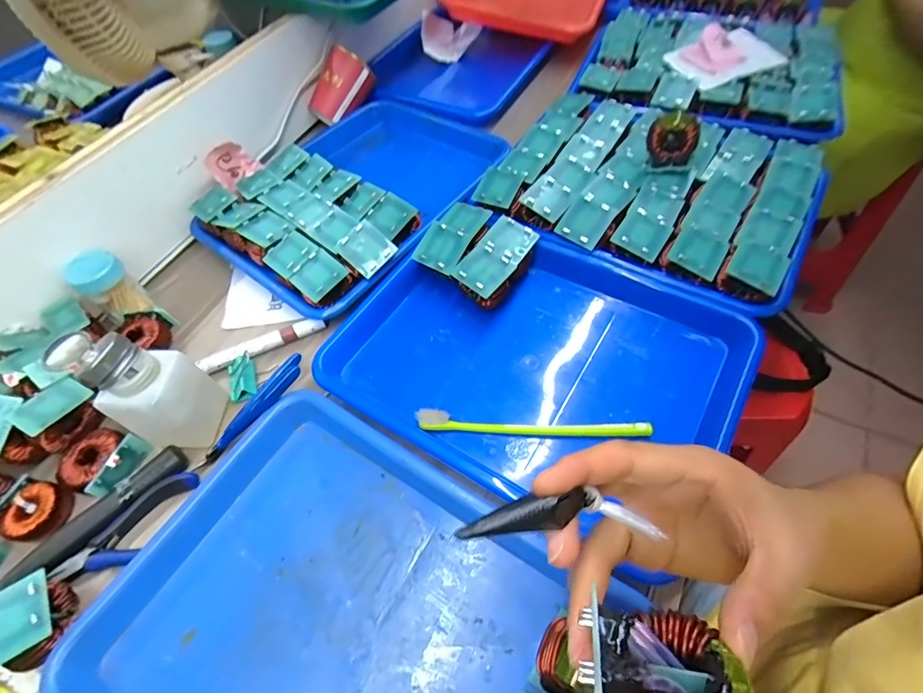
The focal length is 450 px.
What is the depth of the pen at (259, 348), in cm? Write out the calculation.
Edge pixels: (199, 368), (322, 320)
Physical size parallel to the image plane ≈ 12.7 cm
Size in the image = √((322 − 199)² + (368 − 320)²) = 132 px
Depth = focal length × physical size ÷ size in the image = 450 × 12.7 ÷ 132 = 43.3 cm
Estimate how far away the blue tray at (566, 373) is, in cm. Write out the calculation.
Edge pixels: (363, 302), (726, 449)
Physical size parallel to the image plane ≈ 35.0 cm
Size in the image = √((726 − 363)² + (449 − 302)²) = 392 px
Depth = focal length × physical size ÷ size in the image = 450 × 35.0 ÷ 392 = 40.2 cm
